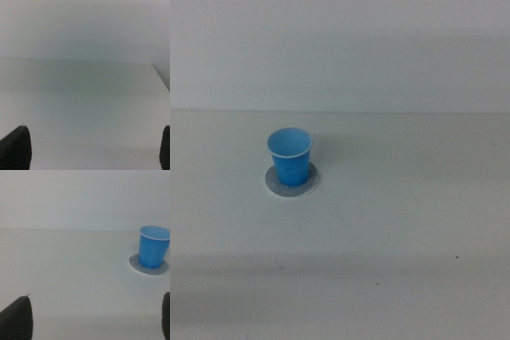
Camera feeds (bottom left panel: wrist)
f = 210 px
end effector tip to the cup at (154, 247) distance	33 centimetres
